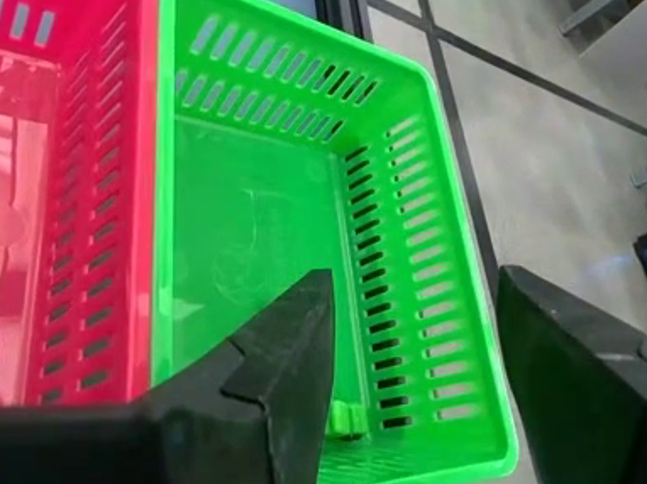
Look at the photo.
(1) Is the green basket seen at [414, 242] left or right of the robot hand?
A. right
B. left
Solution: A. right
(2) What's the approach distance from the fingertips to the green basket seen at [414, 242]?
A. 0.54 m
B. 0.18 m
C. 0.10 m
D. 0.31 m
Solution: C. 0.10 m
